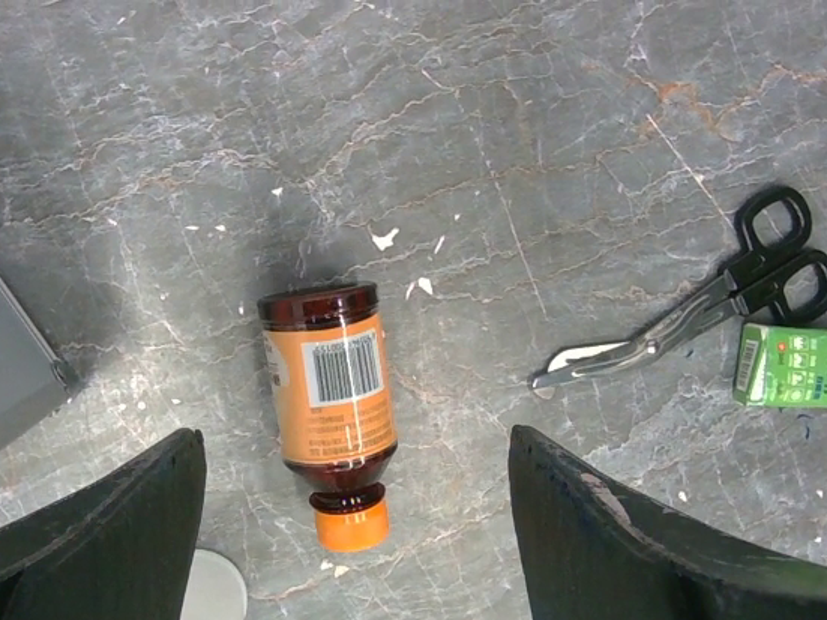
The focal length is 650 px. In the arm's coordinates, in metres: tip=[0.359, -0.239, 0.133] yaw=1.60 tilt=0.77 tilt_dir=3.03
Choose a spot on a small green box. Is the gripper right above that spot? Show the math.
Small green box: at (805, 368)
Going straight down, the gripper lands at: (327, 388)
Offset right in the picture ≈ 0.206 m
Offset up in the picture ≈ -0.001 m
Picture right, in the arm's axes = (cos(yaw), sin(yaw)) = (cos(1.60), sin(1.60)) = (-0.029, 1.000)
Picture up, in the arm's axes = (-sin(yaw), cos(yaw)) = (-1.000, -0.029)
Move = offset right × picture right + offset up × picture up = 0.206 × (-0.029, 1.000) + (-0.001) × (-1.000, -0.029) = (-0.005, 0.206) m
Target = tip + move = (0.359, -0.239) + (-0.005, 0.206) = (0.354, -0.033) m
Length of the move = √((-0.005)² + 0.206²) = 0.206 m
Lined up (within 0.02 m)? 0.206 ≥ 0.02, so no
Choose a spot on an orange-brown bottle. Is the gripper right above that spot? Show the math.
Orange-brown bottle: at (323, 329)
Going straight down, the gripper lands at: (327, 388)
Offset right in the picture ≈ -0.001 m
Offset up in the picture ≈ 0.021 m
Picture right, in the arm's axes = (cos(yaw), sin(yaw)) = (cos(1.60), sin(1.60)) = (-0.029, 1.000)
Picture up, in the arm's axes = (-sin(yaw), cos(yaw)) = (-1.000, -0.029)
Move = offset right × picture right + offset up × picture up = -0.001 × (-0.029, 1.000) + 0.021 × (-1.000, -0.029) = (-0.021, -0.002) m
Target = tip + move = (0.359, -0.239) + (-0.021, -0.002) = (0.338, -0.241) m
Length of the move = √((-0.021)² + (-0.002)²) = 0.021 m
Lined up (within 0.02 m)? 0.021 ≥ 0.02, so no
